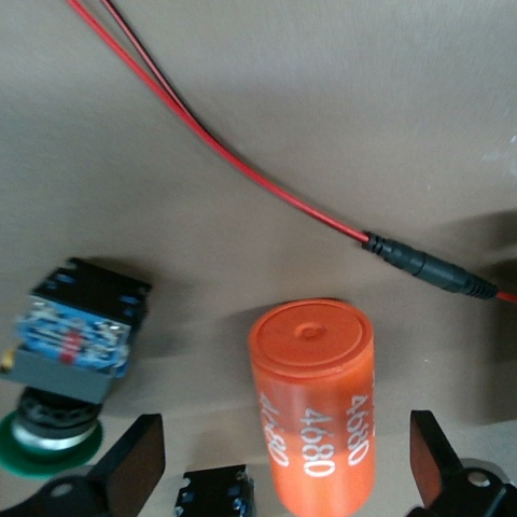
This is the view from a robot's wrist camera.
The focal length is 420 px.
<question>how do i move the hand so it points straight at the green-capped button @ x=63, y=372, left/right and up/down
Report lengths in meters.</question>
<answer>0.079 left, 0.025 up</answer>
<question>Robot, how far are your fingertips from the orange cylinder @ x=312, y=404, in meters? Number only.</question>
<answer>0.029</answer>
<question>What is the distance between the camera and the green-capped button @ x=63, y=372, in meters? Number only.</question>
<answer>0.147</answer>
